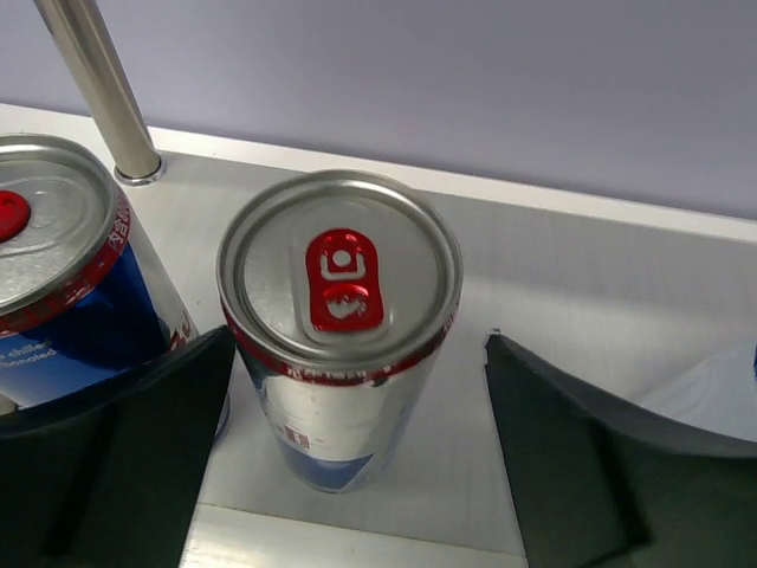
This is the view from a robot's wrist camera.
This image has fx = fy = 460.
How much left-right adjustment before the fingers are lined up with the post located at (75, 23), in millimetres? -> Left 131 millimetres
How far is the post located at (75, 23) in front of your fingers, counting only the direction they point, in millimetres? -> Approx. 138 millimetres
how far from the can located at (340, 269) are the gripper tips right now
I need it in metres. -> Approx. 0.056 metres
